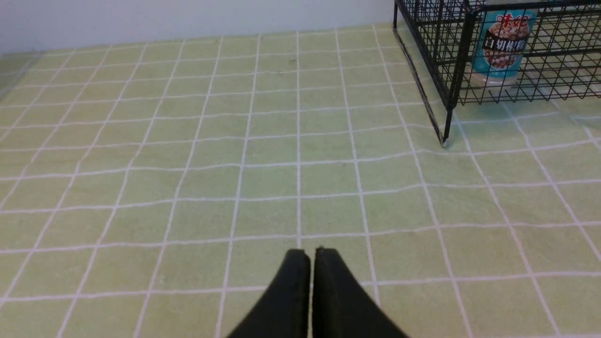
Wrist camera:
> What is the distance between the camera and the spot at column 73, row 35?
Approx. 21.4 inches
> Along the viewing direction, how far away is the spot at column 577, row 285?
Approx. 10.2 inches
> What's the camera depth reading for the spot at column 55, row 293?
Approx. 10.9 inches
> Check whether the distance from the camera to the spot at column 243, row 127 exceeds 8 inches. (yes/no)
Yes
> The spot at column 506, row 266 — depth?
Approx. 10.7 inches
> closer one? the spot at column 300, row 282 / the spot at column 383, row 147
The spot at column 300, row 282
